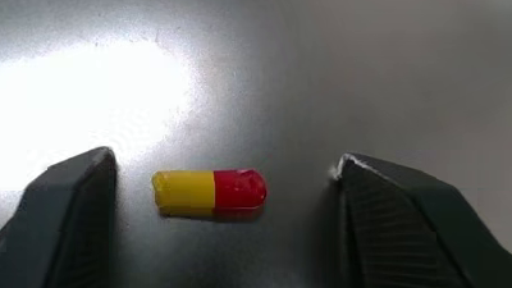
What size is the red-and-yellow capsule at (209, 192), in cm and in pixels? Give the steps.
Real span ≈ 2.2 cm
Opposite edges: (155, 193), (265, 192)
Span in pixels = sqrt((265 - 155)^2 + (193 - 192)^2) = 110 px
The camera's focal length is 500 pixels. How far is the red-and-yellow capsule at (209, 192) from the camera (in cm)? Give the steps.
Depth = focal length * real span / span in pixels = 500 * 2.2 / 110 = 10.0 cm
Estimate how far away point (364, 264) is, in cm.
9.7
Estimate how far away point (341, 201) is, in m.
0.11
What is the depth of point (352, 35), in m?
0.12
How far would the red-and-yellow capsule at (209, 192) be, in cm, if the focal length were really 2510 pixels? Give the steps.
Depth = focal length * real span / span in pixels = 2510 * 2.2 / 110 = 50.2 cm
